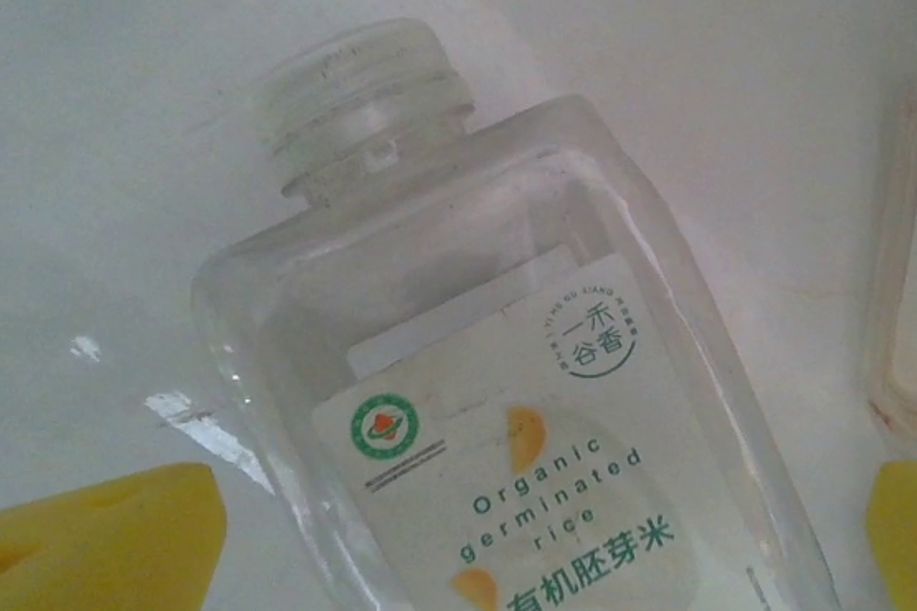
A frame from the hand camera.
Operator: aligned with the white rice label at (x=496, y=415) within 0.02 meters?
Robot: Yes.
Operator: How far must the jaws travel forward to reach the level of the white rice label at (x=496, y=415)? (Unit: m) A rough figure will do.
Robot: Around 0.02 meters.
